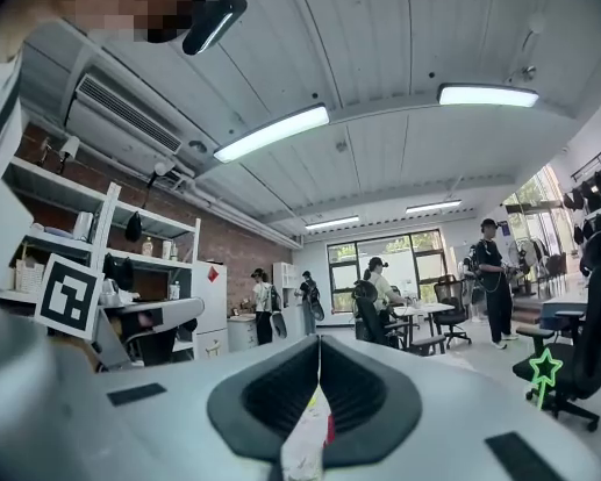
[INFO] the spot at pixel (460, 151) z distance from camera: 1.91 m
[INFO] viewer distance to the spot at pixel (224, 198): 3.27 m
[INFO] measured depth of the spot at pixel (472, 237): 3.37 m
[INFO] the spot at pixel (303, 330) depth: 4.05 m
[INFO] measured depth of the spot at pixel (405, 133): 1.82 m
